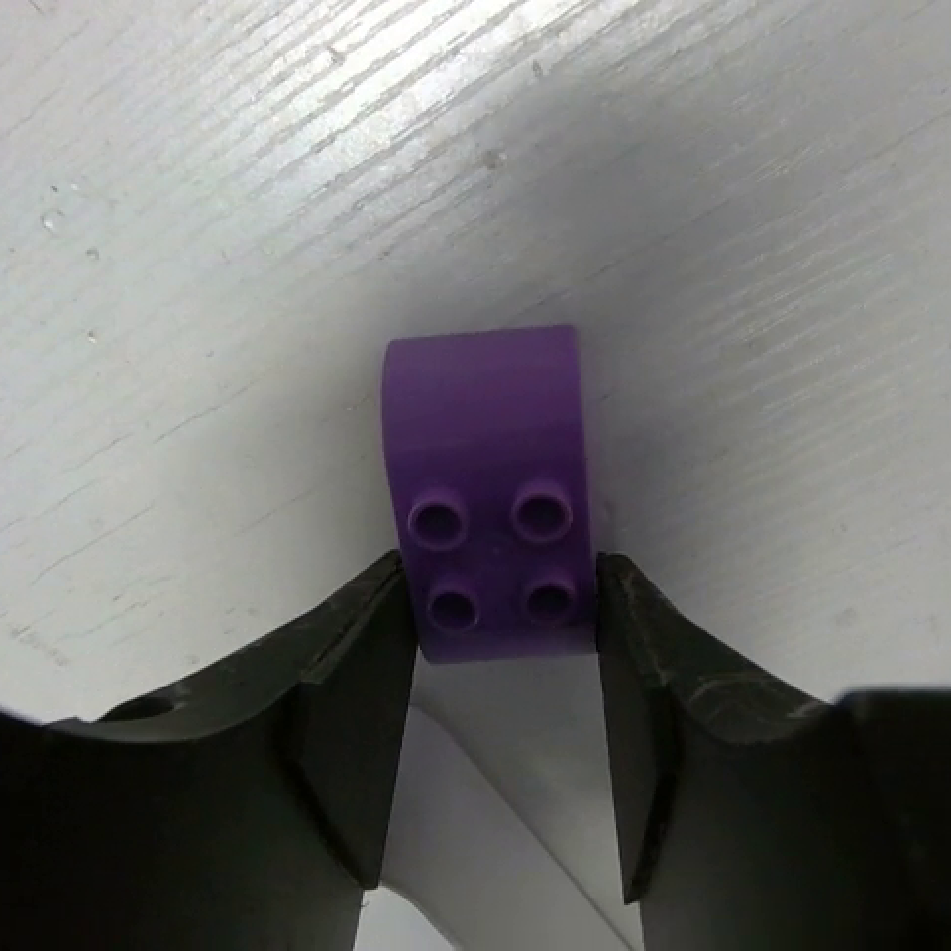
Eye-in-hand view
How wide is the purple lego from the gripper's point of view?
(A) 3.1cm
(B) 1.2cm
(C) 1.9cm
(A)
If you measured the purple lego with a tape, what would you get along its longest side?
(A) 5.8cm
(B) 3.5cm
(A)
